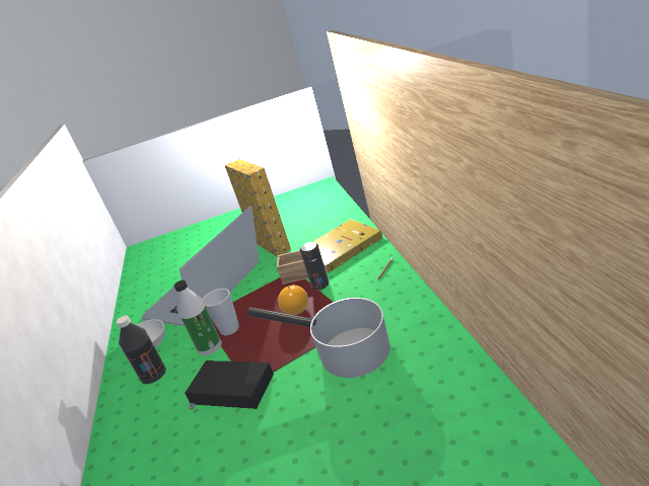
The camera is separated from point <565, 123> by seventy-eight centimetres.
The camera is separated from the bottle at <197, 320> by one hundred twenty-eight centimetres.
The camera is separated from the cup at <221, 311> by one hundred thirty-four centimetres.
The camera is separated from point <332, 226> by one hundred seventy-nine centimetres.
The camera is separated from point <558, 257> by ninety-three centimetres.
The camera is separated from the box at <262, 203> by one hundred sixty centimetres.
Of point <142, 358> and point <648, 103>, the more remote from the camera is point <142, 358>.
